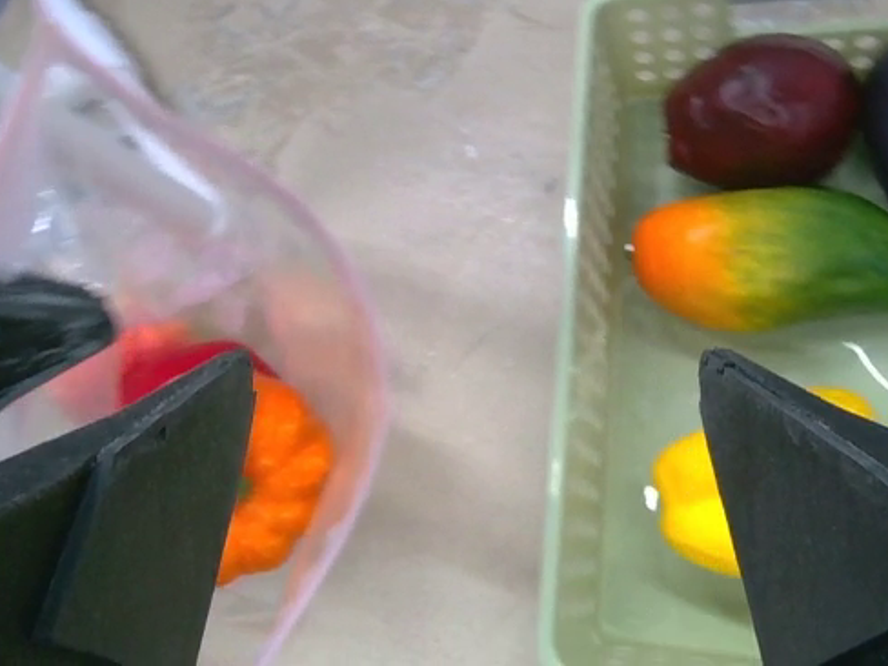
Does hugging the right side of the frame give less or more clearance from the dark red fruit seen at x=763, y=106 than hugging the left side? -> Less.
If this image were a map with north pointing down, which of the dark red fruit seen at x=763, y=106 or the yellow pepper seen at x=694, y=521 would lie further north? -> The yellow pepper.
If y counts upward from the bottom of the image, does max(y of the yellow pepper seen at x=694, y=521, y of the dark red fruit seen at x=763, y=106) equal the y of the yellow pepper seen at x=694, y=521? -> No.
